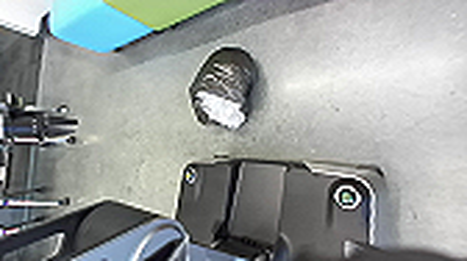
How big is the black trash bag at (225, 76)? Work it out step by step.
Physical size ≈ 34.1 cm
Endpoints: (212, 123), (233, 48)
Size in the image = √((233 − 212)² + (123 − 48)²) = 78 px
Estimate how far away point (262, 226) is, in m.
0.761
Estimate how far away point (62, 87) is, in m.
2.354
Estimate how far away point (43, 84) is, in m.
2.654
